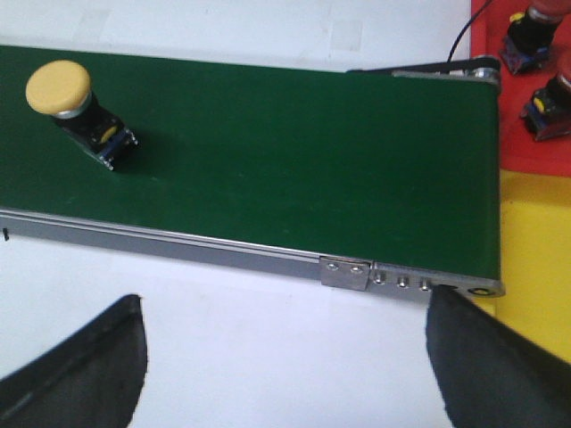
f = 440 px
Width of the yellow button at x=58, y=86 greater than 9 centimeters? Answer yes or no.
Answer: No.
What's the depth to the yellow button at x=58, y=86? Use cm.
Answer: About 26 centimeters.
